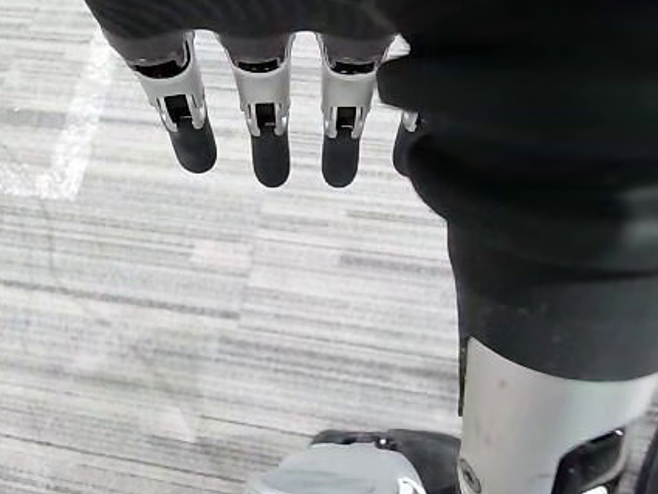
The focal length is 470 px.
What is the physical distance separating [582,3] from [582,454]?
0.194ft

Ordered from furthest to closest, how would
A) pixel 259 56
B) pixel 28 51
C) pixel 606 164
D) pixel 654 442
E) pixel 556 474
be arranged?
1. pixel 28 51
2. pixel 654 442
3. pixel 259 56
4. pixel 556 474
5. pixel 606 164

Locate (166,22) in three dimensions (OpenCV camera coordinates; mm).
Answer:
(-31, -42, 92)

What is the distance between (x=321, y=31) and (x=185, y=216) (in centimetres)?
57.6

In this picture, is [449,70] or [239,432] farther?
[239,432]

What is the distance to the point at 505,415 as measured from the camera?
0.07 meters

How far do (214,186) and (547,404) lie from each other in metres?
0.62

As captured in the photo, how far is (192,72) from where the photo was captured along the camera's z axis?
142mm

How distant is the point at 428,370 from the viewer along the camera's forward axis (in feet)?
1.77

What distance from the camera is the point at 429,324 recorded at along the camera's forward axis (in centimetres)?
56.1

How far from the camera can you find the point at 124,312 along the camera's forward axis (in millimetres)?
592

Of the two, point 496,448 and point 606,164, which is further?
point 496,448

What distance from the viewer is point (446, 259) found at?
59.2 cm

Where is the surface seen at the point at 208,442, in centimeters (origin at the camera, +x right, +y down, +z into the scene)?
(-14.2, 23.0, 52.7)

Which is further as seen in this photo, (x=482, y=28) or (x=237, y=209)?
(x=237, y=209)

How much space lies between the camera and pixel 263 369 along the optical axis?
55.2 cm

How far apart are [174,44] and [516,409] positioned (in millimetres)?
101

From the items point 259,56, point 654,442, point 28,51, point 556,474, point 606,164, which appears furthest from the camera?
point 28,51

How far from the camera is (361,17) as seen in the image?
8.7 centimetres

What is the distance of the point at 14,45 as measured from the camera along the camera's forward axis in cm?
75.5

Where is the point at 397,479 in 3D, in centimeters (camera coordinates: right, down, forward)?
(4.8, 16.2, 31.3)

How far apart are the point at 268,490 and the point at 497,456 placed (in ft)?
0.67

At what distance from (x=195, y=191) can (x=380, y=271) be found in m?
0.28
